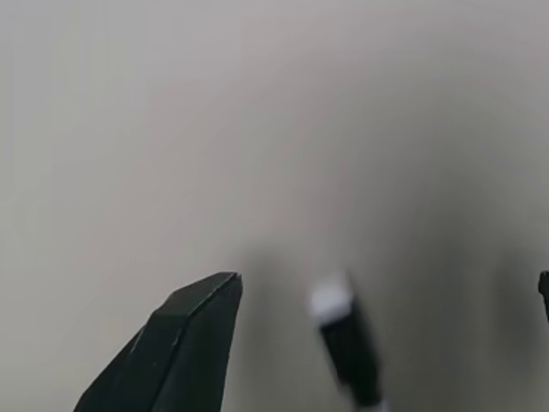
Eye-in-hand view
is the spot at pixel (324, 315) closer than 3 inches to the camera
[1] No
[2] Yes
[1] No
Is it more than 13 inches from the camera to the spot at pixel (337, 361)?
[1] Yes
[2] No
[2] No
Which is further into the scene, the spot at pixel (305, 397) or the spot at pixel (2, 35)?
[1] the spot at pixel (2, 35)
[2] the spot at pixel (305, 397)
[2] the spot at pixel (305, 397)
